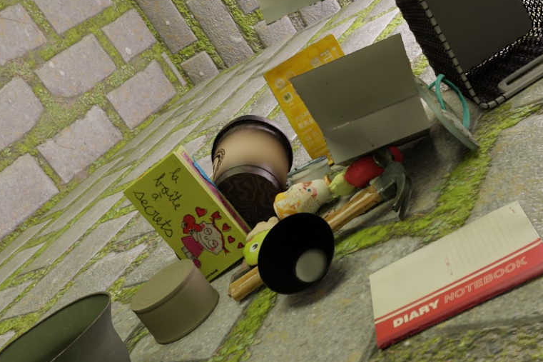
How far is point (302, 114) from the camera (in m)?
1.270
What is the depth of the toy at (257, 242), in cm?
110.3
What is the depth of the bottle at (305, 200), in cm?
114.8
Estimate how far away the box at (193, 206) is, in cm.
115.5
